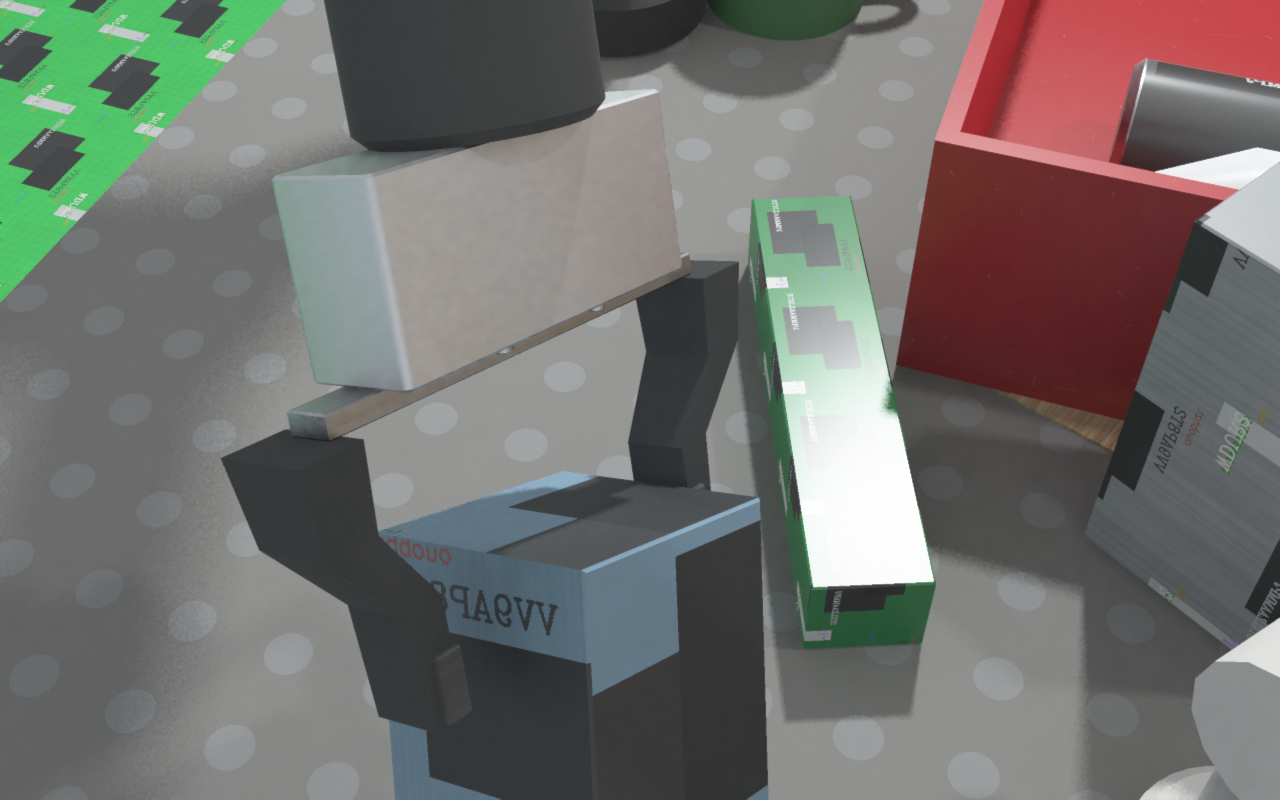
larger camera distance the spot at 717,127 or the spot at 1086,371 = The spot at 717,127
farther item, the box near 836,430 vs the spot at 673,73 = The spot at 673,73
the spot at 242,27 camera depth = 2166mm
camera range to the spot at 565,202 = 347mm
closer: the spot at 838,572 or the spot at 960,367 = The spot at 838,572
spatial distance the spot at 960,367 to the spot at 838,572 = 144mm
